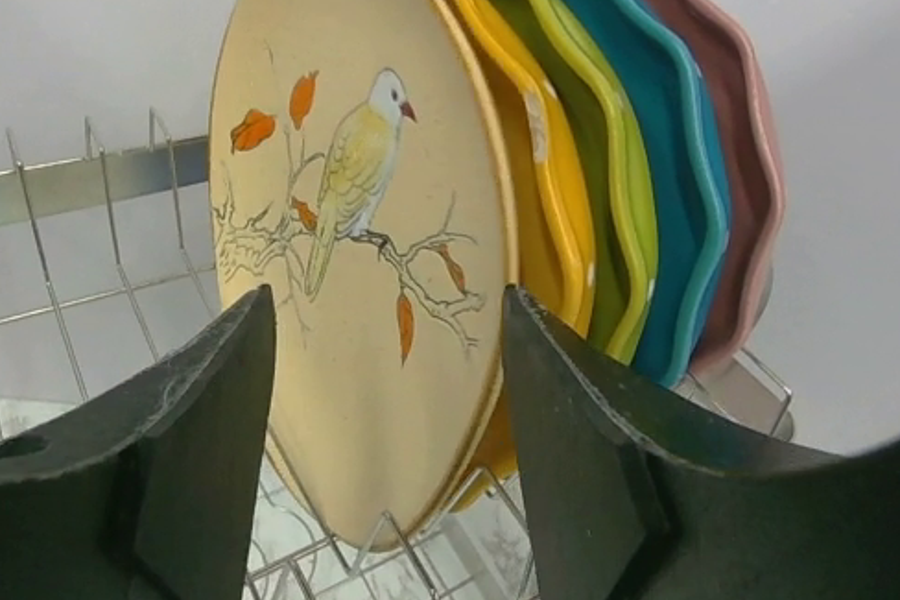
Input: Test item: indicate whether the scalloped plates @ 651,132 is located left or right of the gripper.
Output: Right
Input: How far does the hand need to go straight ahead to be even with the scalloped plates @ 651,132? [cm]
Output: 7.5 centimeters
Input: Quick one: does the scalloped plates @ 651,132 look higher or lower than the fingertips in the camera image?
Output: Higher
